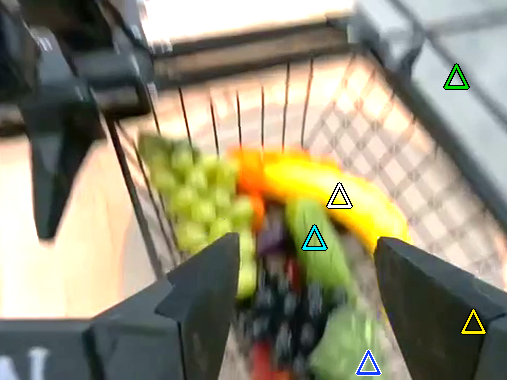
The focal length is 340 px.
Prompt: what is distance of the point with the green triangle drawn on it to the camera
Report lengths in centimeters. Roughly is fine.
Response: 176 centimetres

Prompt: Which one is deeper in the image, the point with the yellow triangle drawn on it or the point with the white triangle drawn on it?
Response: the point with the white triangle drawn on it

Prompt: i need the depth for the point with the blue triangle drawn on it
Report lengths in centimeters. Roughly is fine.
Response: 23 centimetres

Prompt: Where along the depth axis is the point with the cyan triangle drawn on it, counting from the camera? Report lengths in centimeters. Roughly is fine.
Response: 27 centimetres

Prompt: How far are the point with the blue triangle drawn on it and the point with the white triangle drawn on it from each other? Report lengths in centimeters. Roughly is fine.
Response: 13 centimetres

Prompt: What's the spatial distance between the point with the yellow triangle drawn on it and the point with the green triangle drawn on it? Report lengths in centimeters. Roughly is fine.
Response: 210 centimetres

